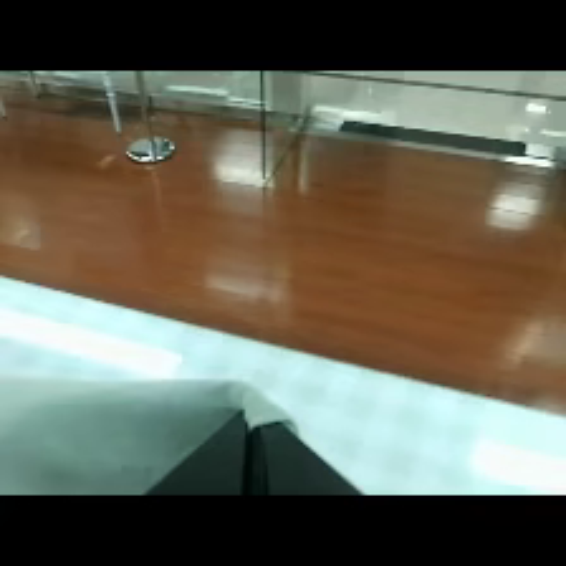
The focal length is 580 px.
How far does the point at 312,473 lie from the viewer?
14.2 centimetres

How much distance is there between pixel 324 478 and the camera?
5.45 inches

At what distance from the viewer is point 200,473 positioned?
0.141 metres
